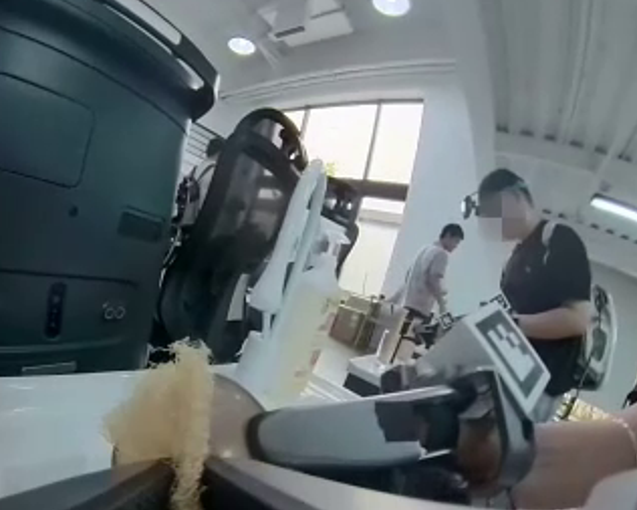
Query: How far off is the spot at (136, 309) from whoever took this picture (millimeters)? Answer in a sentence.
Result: Looking through the camera, the spot at (136, 309) is about 491 millimeters away.
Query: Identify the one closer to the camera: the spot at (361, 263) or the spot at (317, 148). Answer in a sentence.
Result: Between the spot at (361, 263) and the spot at (317, 148), the one closer to the camera is the spot at (361, 263).
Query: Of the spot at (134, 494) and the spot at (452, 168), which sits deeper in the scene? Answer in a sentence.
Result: Given the spot at (134, 494) and the spot at (452, 168), the farther one from the lens is the spot at (452, 168).
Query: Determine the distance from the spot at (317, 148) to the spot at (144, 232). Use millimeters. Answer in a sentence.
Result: The vector from the spot at (317, 148) to the spot at (144, 232) has a length of 6481 millimeters.
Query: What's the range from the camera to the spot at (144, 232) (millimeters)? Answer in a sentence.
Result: The estimated depth of the spot at (144, 232) from the camera is 484 millimeters.
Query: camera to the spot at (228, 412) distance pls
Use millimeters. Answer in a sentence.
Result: The estimated depth of the spot at (228, 412) from the camera is 130 millimeters.
